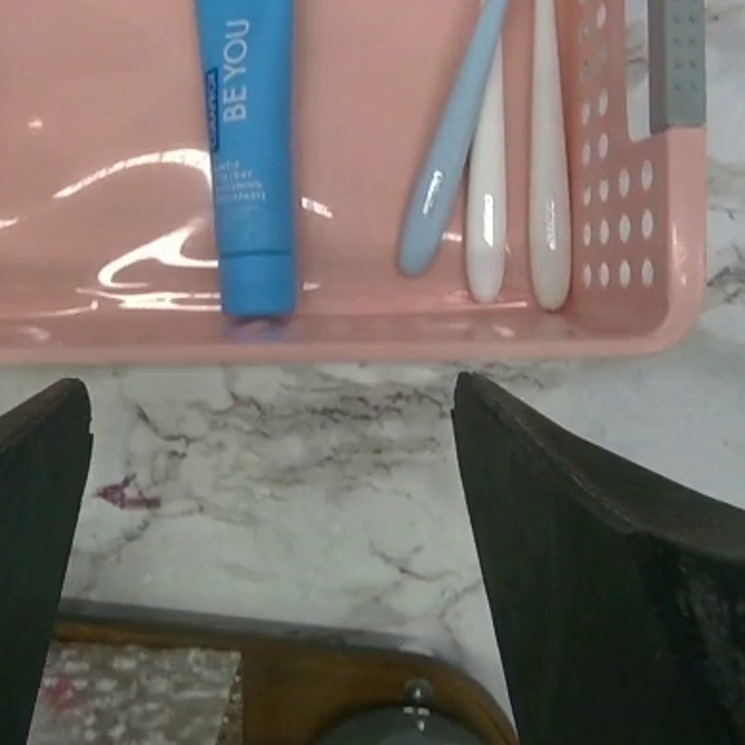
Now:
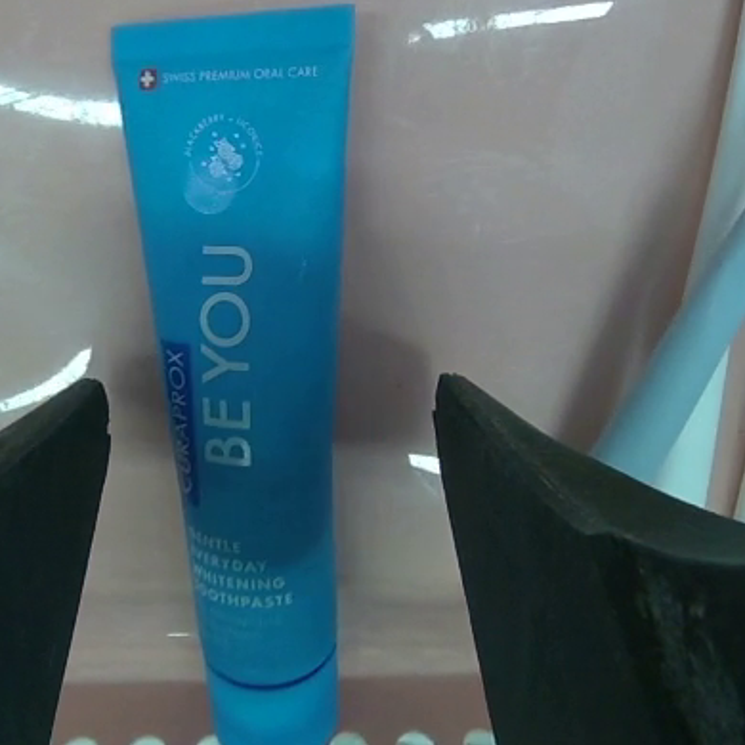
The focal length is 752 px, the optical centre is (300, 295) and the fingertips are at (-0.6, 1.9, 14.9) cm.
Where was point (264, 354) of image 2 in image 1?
[255, 65]
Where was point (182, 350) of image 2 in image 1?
[214, 71]
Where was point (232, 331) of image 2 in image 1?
[238, 55]
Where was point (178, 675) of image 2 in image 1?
[204, 313]
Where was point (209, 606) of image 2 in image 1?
[221, 207]
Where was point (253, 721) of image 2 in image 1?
[244, 275]
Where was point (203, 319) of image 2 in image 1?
[225, 53]
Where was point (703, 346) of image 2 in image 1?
[477, 58]
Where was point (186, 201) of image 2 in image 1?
[220, 3]
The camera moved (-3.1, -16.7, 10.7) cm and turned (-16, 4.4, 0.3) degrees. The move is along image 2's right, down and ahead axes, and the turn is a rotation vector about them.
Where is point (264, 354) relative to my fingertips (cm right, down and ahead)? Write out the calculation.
In image 1: (255, 65)
Lens distortion: small
Without the rotation = (255, 65) rotated by (16, -4.4, -0.3) degrees = (184, -196)
Parallax in y = -196 - 354 = -550 px
Pixels from centre = -196 - 295 = -491 px
Depth = (focal length * move down - pixels from centre * move ahead) / parallax = (752 * (-16.7) - (-491) * 10.7) / (-550) = (-12558.4 - (-5253.7)) / (-550) = -7304.7 / (-550) = 13.3 cm
Right of the camera = (x - centre x) * depth / focal length = (264 - 300) * 13.3 / 752 = -0.6 cm
Down from the camera = (y - centre y) * depth / focal length = (354 - 295) * 13.3 / 752 = 1.0 cm
From the fingertips = (right, down, depth) - fingertips = (-0.6, 1.0, 13.3) - (-0.6, 1.9, 14.9) = (0.0, -0.9, -1.6) cm
Between the fingers? maybe
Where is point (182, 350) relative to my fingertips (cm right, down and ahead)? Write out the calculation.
In image 1: (214, 71)
Lens distortion: small
Without the rotation = (214, 71) rotated by (16, -4.4, -0.3) degrees = (136, -190)
Parallax in y = -190 - 350 = -540 px
Pixels from centre = -190 - 295 = -485 px
Depth = (focal length * move down - pixels from centre * move ahead) / parallax = (752 * (-16.7) - (-485) * 10.7) / (-540) = (-12558.4 - (-5189.5)) / (-540) = -7368.9 / (-540) = 13.6 cm
Right of the camera = (x - centre x) * depth / focal length = (182 - 300) * 13.6 / 752 = -2.1 cm
Down from the camera = (y - centre y) * depth / focal length = (350 - 295) * 13.6 / 752 = 1.0 cm
From the fingertips = (right, down, depth) - fingertips = (-2.1, 1.0, 13.6) - (-0.6, 1.9, 14.9) = (-1.5, -0.9, -1.3) cm
Between the fingers? maybe
